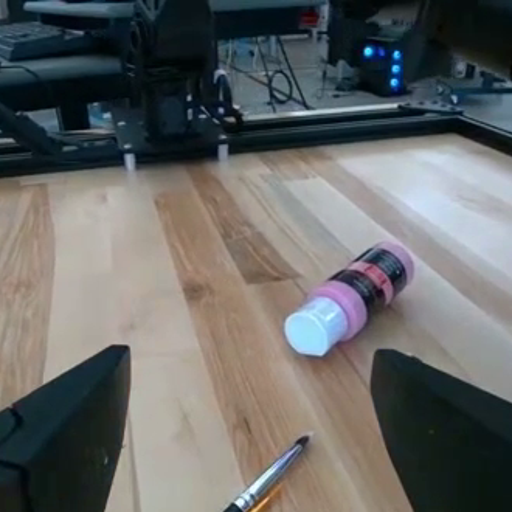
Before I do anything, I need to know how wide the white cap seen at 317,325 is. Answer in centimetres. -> Around 3.2 centimetres, I'd say.
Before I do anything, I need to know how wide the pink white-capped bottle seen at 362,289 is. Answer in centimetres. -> Around 3.0 centimetres, I'd say.
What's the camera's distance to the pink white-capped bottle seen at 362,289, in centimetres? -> Approximately 28.0 centimetres.
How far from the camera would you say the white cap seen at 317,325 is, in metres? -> About 0.264 metres.
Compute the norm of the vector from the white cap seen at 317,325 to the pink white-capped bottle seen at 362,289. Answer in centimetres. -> Best guess: 3.8 centimetres.
